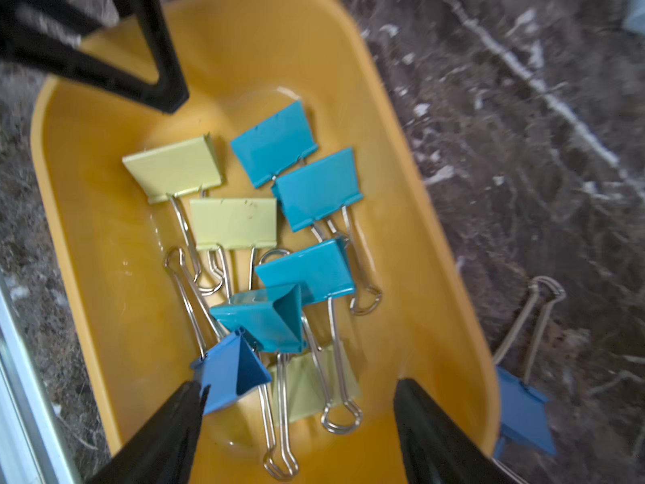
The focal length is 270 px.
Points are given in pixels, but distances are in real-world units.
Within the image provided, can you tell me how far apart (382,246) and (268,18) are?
13.8 centimetres

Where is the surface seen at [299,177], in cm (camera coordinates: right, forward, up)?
(-1.4, 16.2, 3.6)

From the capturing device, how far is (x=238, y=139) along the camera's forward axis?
163 millimetres

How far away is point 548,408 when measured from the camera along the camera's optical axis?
19.2cm

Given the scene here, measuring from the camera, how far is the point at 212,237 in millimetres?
164

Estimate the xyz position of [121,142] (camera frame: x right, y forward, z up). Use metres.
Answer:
(-0.126, 0.157, 0.058)

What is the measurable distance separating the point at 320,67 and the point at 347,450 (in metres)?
0.214

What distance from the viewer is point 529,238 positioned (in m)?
0.202

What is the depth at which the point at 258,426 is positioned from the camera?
0.167m

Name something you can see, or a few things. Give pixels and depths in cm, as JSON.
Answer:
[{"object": "storage box", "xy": [426, 259], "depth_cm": 13.6}, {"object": "dark blue clip", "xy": [230, 377], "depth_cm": 13.8}]

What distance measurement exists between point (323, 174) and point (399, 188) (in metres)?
0.049

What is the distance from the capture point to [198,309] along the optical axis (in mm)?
173

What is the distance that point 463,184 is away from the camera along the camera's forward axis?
0.201m

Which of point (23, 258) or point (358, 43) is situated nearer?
point (358, 43)

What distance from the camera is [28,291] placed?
0.545ft

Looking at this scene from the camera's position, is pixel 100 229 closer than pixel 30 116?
Yes

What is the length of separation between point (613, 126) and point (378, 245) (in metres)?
0.189
